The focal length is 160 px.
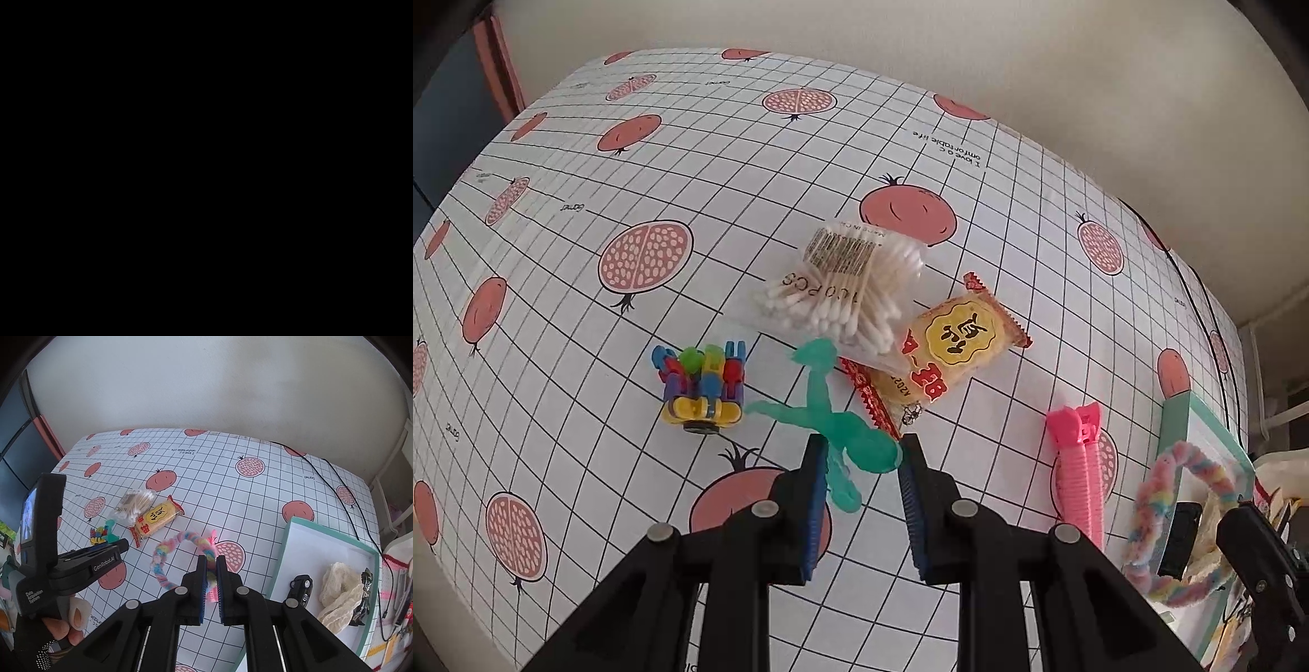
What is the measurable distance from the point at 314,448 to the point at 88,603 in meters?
0.698

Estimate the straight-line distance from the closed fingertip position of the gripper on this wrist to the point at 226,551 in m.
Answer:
0.117

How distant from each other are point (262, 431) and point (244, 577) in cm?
42.5

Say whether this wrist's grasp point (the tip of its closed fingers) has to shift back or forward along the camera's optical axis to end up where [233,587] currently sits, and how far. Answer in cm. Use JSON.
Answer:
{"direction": "back", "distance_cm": 4.5}

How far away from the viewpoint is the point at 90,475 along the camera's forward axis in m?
0.375

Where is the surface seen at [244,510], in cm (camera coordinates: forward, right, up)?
(27.6, 6.2, 1.3)

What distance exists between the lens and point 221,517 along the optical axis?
0.895 ft

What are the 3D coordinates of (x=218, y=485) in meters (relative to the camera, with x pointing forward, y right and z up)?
(0.308, 0.018, 0.066)

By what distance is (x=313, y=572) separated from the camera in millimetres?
207

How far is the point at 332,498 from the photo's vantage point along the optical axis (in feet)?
0.905

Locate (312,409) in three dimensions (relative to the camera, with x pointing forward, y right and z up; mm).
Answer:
(288, 281, 299)

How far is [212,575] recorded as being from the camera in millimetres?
123

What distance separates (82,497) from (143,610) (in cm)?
42.6

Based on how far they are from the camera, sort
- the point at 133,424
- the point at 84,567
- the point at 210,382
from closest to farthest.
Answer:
1. the point at 84,567
2. the point at 210,382
3. the point at 133,424

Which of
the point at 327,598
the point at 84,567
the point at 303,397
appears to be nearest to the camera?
the point at 84,567

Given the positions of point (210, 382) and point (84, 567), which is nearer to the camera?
point (84, 567)

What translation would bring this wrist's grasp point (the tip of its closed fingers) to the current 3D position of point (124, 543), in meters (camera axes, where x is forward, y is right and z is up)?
(0.072, -0.122, 0.001)

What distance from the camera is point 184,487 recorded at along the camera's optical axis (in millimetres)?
313

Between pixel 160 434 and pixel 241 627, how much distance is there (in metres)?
0.525

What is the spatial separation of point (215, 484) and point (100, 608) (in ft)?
1.064

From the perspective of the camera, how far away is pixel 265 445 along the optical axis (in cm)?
36.5

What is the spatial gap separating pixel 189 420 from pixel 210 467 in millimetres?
276

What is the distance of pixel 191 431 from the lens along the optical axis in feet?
1.363

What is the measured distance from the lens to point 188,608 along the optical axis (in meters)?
0.069

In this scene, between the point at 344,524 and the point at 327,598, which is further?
the point at 344,524

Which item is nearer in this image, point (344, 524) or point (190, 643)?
point (190, 643)

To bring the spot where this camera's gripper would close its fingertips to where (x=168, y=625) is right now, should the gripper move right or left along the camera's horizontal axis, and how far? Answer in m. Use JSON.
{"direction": "left", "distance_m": 0.018}
